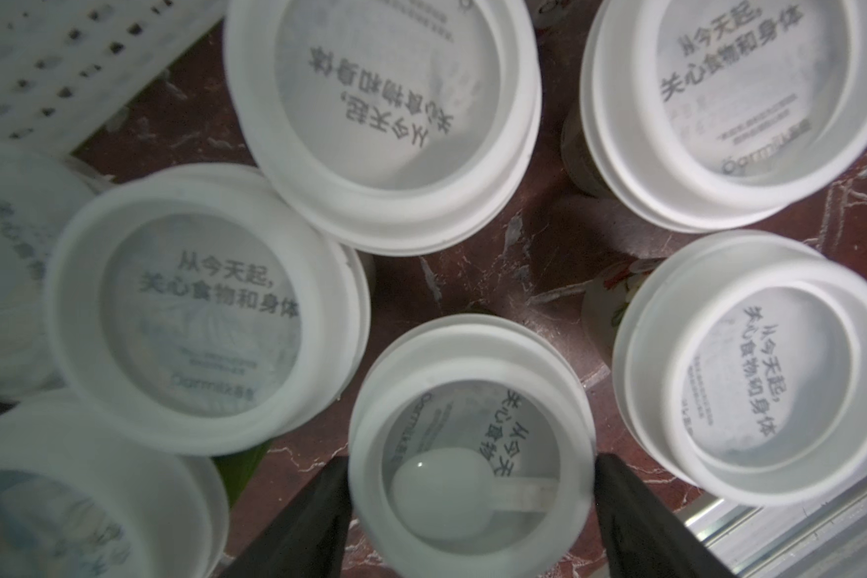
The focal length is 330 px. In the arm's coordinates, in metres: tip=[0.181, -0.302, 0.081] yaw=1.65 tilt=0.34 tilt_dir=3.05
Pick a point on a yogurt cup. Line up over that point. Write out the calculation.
Yogurt cup: at (209, 305)
Spot straight below the gripper: (473, 468)
Gap right in the picture ≈ -0.071 m
Gap up in the picture ≈ 0.045 m
Picture right, in the arm's axes = (cos(yaw), sin(yaw)) = (cos(1.65), sin(1.65)) = (-0.079, 0.997)
Picture up, in the arm's axes = (-sin(yaw), cos(yaw)) = (-0.997, -0.079)
Move = gap right × picture right + gap up × picture up = -0.071 × (-0.079, 0.997) + 0.045 × (-0.997, -0.079) = (-0.039, -0.074) m
Target = tip + move = (0.181, -0.302) + (-0.039, -0.074) = (0.142, -0.376) m
Distance to move = √((-0.039)² + (-0.074)²) = 0.084 m
Already lined up (within 0.02 m)? 0.084 ≥ 0.02, so no
